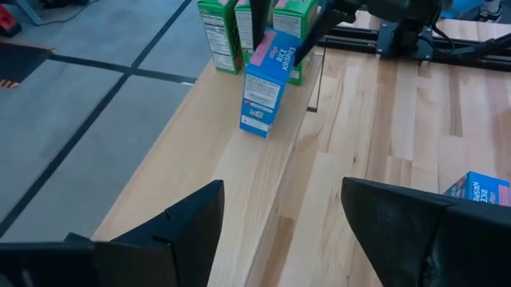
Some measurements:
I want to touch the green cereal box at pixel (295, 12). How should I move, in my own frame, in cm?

Right 3.6 cm, up 10.3 cm, forward 26.3 cm

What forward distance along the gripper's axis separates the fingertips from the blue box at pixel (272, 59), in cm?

Roughly 19.0 cm

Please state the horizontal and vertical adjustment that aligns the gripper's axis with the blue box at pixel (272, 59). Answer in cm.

Right 0.5 cm, up 4.8 cm

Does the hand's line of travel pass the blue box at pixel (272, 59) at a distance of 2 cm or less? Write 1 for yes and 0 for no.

0

